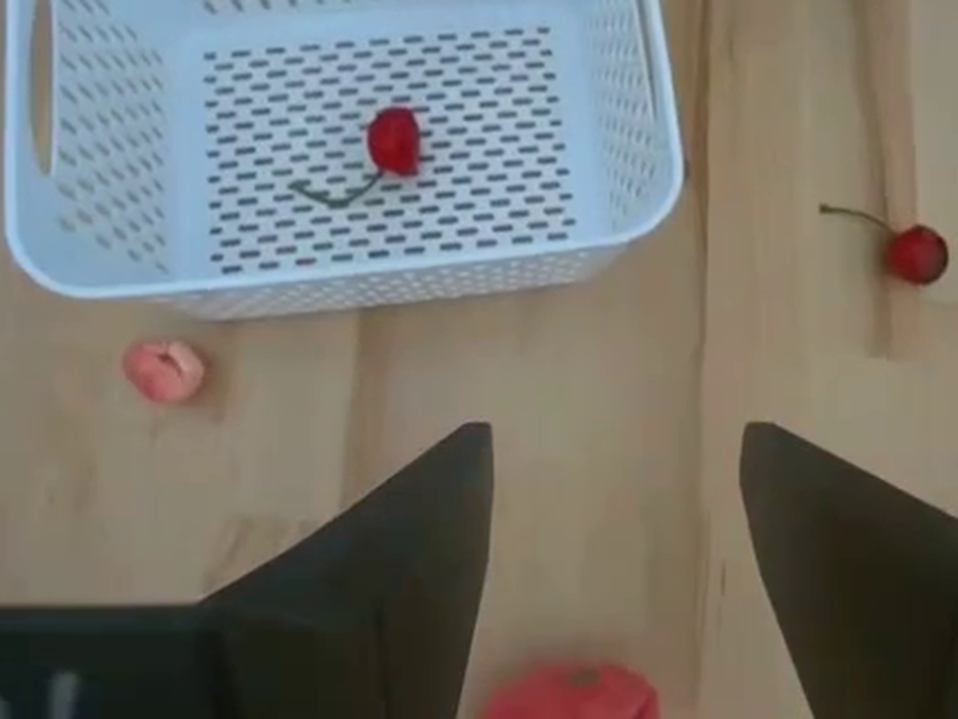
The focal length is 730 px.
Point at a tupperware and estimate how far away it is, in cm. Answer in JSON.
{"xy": [657, 139], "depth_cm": 23.1}
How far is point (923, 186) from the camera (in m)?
0.316
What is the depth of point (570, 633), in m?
0.271
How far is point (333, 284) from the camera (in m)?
0.223
